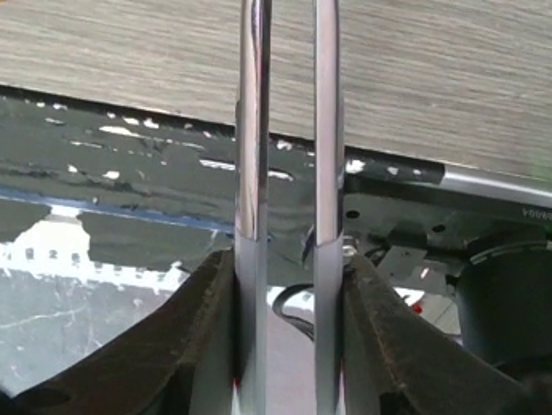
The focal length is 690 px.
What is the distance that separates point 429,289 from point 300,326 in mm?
81

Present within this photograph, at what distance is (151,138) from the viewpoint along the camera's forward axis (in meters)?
0.279

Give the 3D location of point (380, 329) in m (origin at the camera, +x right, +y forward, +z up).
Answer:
(0.015, 0.097, -0.017)

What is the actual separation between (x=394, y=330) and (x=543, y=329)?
0.207m

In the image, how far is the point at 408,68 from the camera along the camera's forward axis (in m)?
0.243

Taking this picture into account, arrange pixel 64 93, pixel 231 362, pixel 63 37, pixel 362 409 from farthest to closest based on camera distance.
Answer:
1. pixel 64 93
2. pixel 63 37
3. pixel 231 362
4. pixel 362 409

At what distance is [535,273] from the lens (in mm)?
293

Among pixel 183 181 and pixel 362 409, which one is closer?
pixel 362 409

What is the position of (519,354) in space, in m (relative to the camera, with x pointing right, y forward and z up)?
(0.098, 0.277, -0.059)

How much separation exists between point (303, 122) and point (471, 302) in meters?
0.112

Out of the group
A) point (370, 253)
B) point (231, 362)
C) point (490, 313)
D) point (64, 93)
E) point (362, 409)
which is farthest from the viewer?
point (370, 253)

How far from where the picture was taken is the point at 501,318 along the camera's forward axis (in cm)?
28.8

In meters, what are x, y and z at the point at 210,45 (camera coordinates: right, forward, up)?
(-0.022, 0.238, 0.056)

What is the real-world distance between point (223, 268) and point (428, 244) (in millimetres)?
207

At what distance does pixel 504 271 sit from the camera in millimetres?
298

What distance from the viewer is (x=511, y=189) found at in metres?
0.299

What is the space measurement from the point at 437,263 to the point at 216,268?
22.1 cm

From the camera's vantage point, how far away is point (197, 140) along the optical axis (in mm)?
278

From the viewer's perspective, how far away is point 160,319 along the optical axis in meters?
0.104

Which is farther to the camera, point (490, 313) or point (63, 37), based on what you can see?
point (490, 313)

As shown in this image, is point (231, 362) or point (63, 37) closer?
point (231, 362)

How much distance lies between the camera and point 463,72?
0.800ft
